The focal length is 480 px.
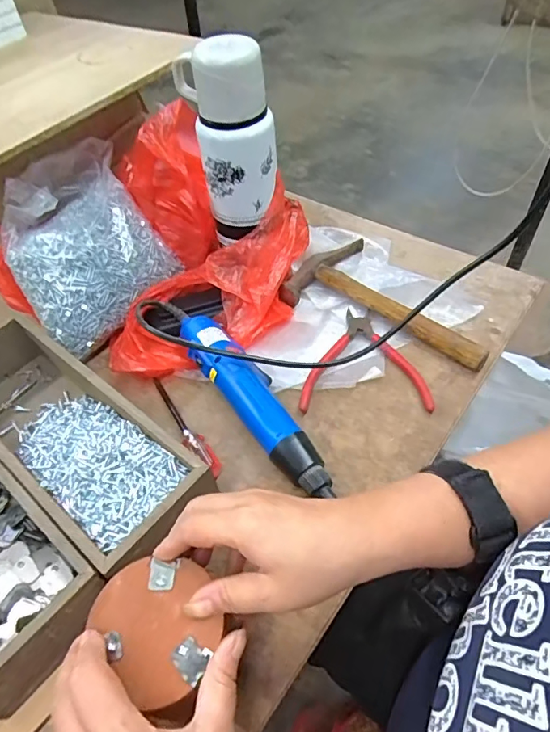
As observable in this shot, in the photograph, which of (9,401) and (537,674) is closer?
(537,674)

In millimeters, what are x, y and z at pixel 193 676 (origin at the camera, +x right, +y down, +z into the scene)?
(-43, 166, 257)

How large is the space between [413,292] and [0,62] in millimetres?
548

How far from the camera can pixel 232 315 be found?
527 millimetres

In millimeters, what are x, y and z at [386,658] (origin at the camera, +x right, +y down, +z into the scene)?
(90, 237, 390)

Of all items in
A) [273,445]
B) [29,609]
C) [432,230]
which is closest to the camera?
[29,609]

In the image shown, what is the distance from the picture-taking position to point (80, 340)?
509 millimetres

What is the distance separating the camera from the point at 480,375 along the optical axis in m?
0.49

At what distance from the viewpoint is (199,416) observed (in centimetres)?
47.7

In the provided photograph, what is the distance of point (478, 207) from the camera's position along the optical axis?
205.9 cm

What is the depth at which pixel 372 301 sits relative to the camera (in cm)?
54.2

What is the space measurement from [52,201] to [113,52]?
217 millimetres

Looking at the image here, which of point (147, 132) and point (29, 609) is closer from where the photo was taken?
point (29, 609)

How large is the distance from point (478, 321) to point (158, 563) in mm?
417

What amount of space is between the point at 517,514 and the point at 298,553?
12.6 cm

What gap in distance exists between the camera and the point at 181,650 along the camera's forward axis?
0.26 metres

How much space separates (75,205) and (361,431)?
1.266 feet

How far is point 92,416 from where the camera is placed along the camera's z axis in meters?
0.43

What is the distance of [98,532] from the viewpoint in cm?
34.7

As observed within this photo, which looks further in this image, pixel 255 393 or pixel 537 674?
pixel 255 393

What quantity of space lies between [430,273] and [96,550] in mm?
472

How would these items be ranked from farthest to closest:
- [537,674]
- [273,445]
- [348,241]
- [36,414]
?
[348,241]
[36,414]
[273,445]
[537,674]

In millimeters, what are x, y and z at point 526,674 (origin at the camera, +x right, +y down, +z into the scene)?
(92, 113, 176)
